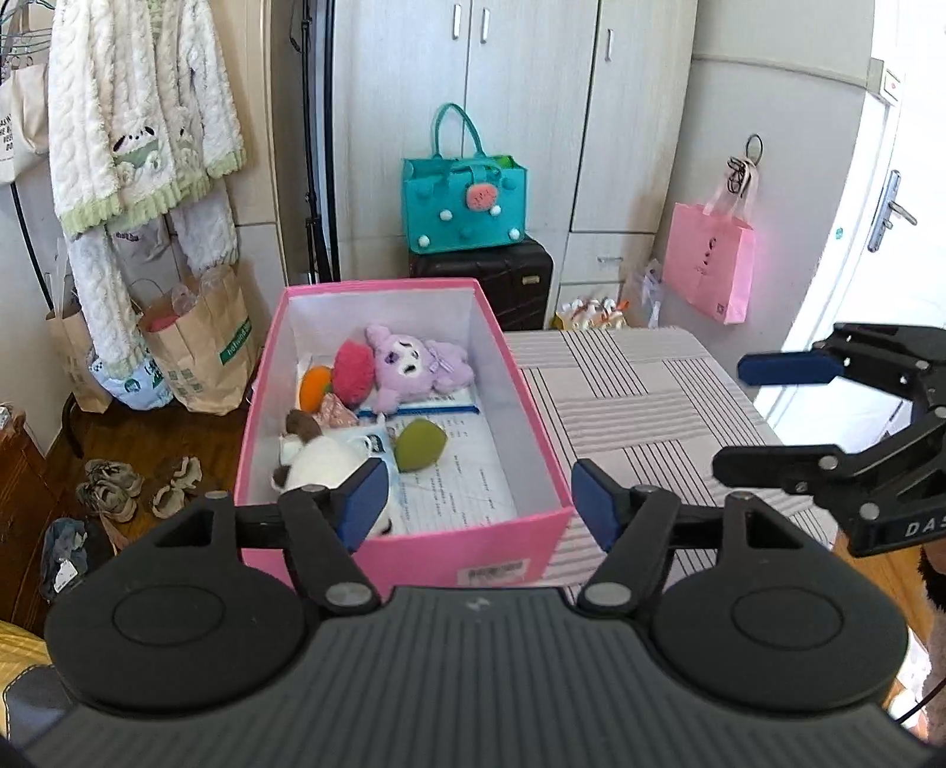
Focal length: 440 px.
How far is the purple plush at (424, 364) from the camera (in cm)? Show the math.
Actual span ~ 9.4 cm
Opposite edges: (375, 369), (466, 360)
Span in pixels = sqrt((466 - 375)**2 + (369 - 360)**2) = 91 px
Depth = focal length * actual span / span in pixels = 440 * 9.4 / 91 = 45.5 cm
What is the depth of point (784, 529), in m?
0.073
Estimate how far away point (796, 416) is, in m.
1.051
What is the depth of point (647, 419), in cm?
47.1
